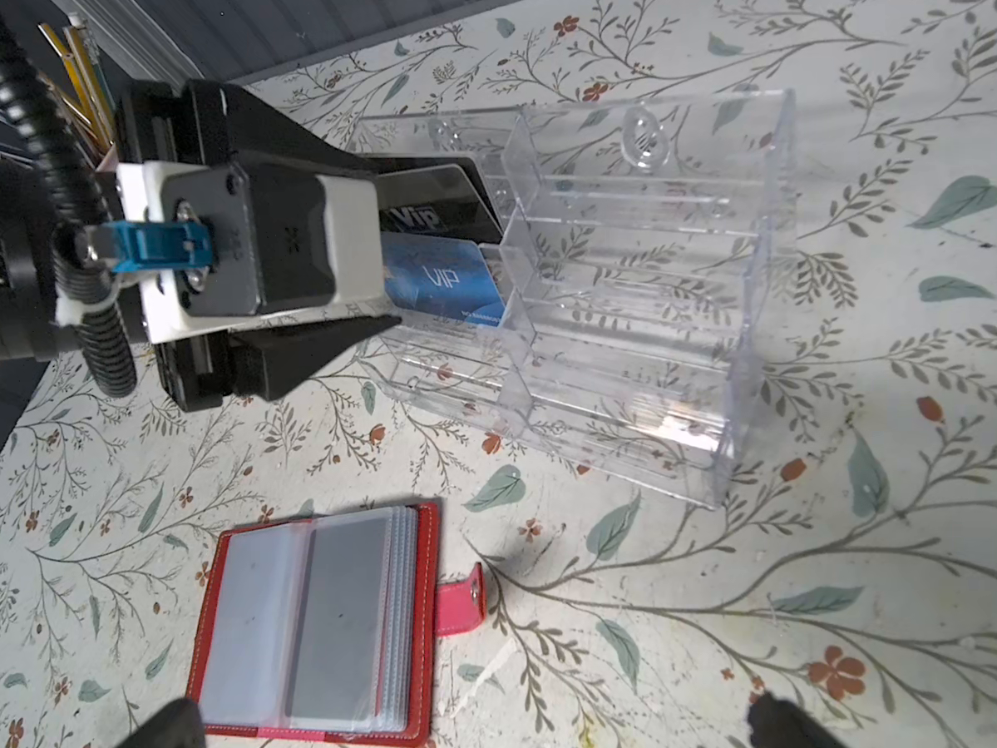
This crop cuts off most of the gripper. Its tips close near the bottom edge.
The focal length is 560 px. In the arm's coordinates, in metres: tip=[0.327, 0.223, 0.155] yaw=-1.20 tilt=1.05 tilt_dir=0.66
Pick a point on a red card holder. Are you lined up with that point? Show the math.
Red card holder: at (318, 624)
Where the gripper would land, going straight down: (659, 747)
Gap right in the picture ≈ -0.157 m
Gap up in the picture ≈ 0.049 m
Picture right, in the arm's axes = (cos(yaw), sin(yaw)) = (cos(-1.20), sin(-1.20)) = (0.362, -0.932)
Picture up, in the arm's axes = (-sin(yaw), cos(yaw)) = (0.932, 0.362)
Move = gap right · picture right + gap up · picture up = -0.157 · (0.362, -0.932) + 0.049 · (0.932, 0.362) = (-0.011, 0.164) m
New position = tip + move = (0.327, 0.223) + (-0.011, 0.164) = (0.316, 0.387) m
Distance to move = √((-0.011)² + 0.164²) = 0.164 m
Lined up (within 0.02 m)? 0.164 ≥ 0.02, so no
